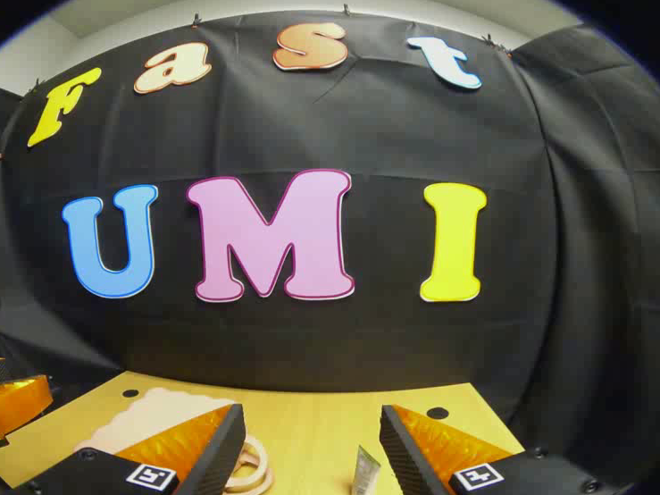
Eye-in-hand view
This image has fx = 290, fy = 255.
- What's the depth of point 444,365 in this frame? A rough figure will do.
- 66 cm.
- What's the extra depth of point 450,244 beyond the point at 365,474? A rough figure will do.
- 35 cm.
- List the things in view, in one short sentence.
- In view are colourful letters on a black cloth, a light wooden table with some pale objects on it, and a gripper with orange and black fingers and black-and-white square markers.
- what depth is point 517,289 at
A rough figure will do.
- 64 cm.
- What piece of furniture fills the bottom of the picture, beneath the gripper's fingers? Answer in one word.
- Table
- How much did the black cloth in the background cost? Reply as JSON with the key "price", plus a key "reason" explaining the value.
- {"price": null, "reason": "The photo can't show what the black cloth cost."}
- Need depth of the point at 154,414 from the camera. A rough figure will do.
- 35 cm.
